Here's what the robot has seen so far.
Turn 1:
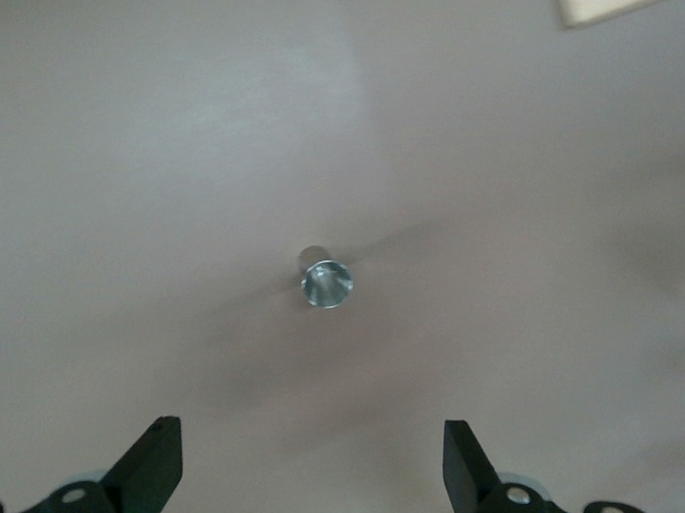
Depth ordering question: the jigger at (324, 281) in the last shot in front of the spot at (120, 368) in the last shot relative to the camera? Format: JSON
{"value": true}
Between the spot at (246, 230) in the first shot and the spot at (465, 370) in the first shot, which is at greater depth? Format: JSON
{"value": "spot at (465, 370) in the first shot"}
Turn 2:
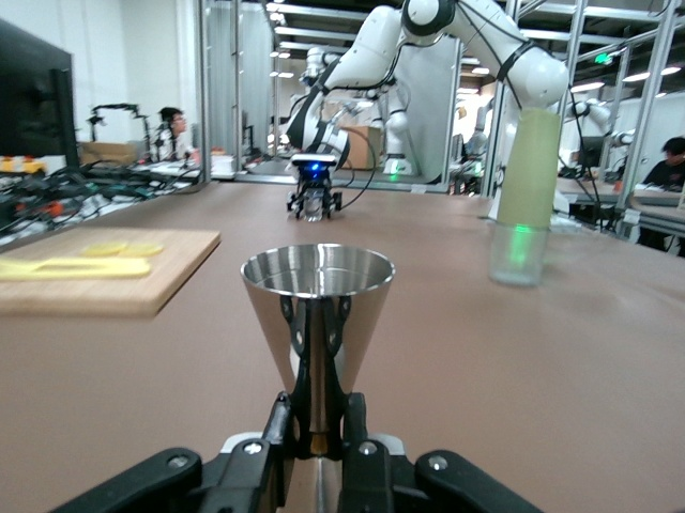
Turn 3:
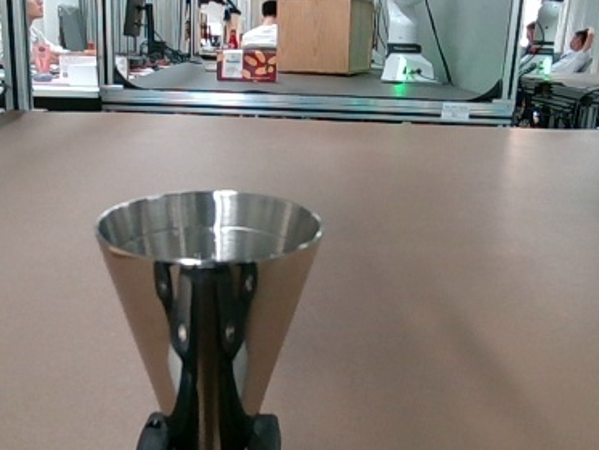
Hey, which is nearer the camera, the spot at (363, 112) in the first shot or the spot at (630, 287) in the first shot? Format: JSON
{"value": "spot at (363, 112) in the first shot"}
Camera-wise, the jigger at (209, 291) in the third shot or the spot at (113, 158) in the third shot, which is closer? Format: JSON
{"value": "jigger at (209, 291) in the third shot"}
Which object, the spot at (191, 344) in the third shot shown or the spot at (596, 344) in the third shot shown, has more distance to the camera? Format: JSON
{"value": "spot at (596, 344) in the third shot shown"}
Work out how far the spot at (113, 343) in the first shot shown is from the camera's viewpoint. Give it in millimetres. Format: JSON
{"value_mm": 517}
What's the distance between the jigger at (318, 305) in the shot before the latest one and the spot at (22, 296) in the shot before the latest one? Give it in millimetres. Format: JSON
{"value_mm": 425}
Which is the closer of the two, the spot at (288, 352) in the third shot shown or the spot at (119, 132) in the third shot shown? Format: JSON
{"value": "spot at (288, 352) in the third shot shown"}
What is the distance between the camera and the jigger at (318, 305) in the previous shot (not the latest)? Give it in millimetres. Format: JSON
{"value_mm": 109}
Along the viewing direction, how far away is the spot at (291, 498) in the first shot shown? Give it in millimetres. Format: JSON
{"value_mm": 594}
